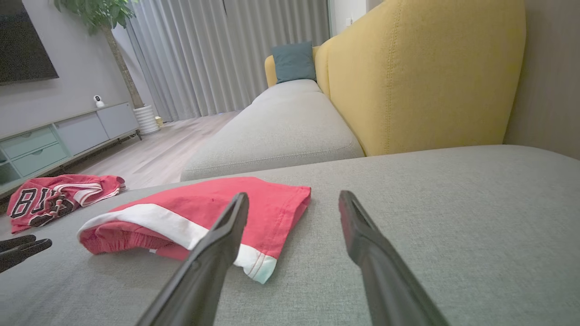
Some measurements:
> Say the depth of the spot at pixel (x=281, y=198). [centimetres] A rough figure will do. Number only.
27
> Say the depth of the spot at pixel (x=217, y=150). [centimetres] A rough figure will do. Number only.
69
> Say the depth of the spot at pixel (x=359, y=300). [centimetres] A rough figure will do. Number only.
18
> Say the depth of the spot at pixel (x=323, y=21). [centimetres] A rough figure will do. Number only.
314
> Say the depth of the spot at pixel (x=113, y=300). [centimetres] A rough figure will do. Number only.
22
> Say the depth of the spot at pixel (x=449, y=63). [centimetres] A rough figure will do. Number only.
43
